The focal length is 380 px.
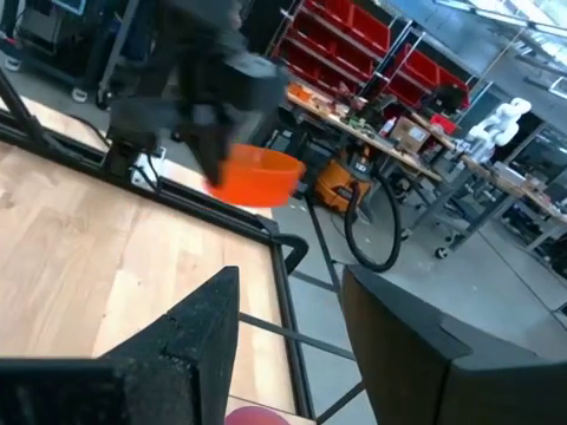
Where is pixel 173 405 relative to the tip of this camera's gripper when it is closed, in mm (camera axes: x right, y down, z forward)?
(-15, 5, -62)

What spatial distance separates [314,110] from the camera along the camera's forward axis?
283.8 cm

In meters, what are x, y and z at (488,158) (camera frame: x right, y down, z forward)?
(1.661, -0.438, 3.240)

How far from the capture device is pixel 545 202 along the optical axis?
15.969 feet

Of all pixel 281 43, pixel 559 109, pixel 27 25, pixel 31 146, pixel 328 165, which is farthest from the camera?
pixel 559 109

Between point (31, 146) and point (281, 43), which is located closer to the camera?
point (31, 146)

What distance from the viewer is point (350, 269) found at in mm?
103

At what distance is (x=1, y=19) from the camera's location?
2.312m

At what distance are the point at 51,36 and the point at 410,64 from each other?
3435 mm

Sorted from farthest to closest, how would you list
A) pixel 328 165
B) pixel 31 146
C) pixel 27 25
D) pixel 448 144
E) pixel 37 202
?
pixel 448 144 → pixel 328 165 → pixel 27 25 → pixel 31 146 → pixel 37 202

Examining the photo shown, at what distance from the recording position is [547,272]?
521.6cm

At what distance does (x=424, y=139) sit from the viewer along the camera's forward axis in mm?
3466

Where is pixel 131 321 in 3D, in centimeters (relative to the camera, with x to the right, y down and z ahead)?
(-21.1, 15.2, 51.1)

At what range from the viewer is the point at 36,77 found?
251.8 centimetres

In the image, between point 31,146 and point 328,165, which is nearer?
point 31,146

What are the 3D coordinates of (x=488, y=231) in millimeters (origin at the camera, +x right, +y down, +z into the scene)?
(2697, 259, 5257)

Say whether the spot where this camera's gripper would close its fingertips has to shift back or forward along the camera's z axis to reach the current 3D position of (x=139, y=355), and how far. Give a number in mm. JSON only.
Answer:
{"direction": "back", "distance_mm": 53}

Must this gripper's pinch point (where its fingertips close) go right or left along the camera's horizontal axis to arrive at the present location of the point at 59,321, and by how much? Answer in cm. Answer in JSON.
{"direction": "left", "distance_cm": 28.2}

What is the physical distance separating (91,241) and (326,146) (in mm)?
2506

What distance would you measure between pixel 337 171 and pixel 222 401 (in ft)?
9.938

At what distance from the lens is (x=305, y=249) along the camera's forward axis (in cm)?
87.0

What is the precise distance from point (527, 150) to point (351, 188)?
3.290 meters

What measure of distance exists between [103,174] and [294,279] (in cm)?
167.8

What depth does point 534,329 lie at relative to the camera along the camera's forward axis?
141.44 inches

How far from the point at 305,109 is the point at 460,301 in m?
1.996

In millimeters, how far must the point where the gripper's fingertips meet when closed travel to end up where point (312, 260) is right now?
2439
